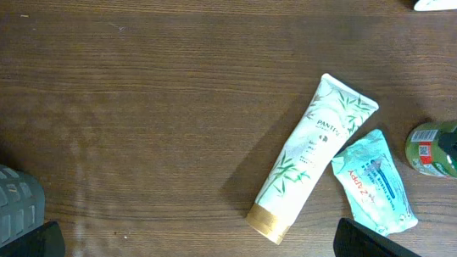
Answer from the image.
Input: Do you know how far the fingertips are from the tube at (340, 108) in cm? Leave out the unit.
Output: 29.7
Input: How far must I push the gripper forward so the fingertips line up with the barcode at (425, 136) in cm? Leave out the unit.
Output: 21.7
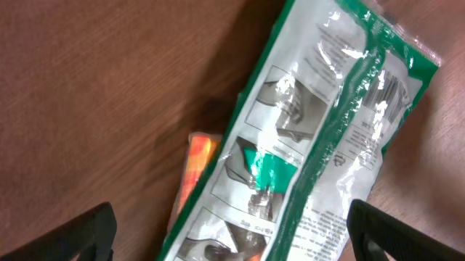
Input: Do you know how far the fingertips are from the barcode in cm? Leave out the unit.
Output: 15.1
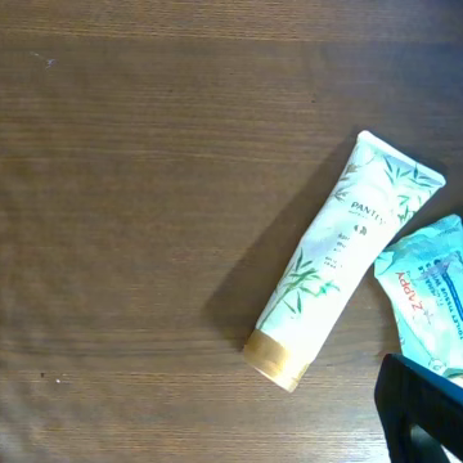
Input: Do you know how far the fingertips are from the tube at (385, 187) in cm? Leave out the unit.
Output: 29.5
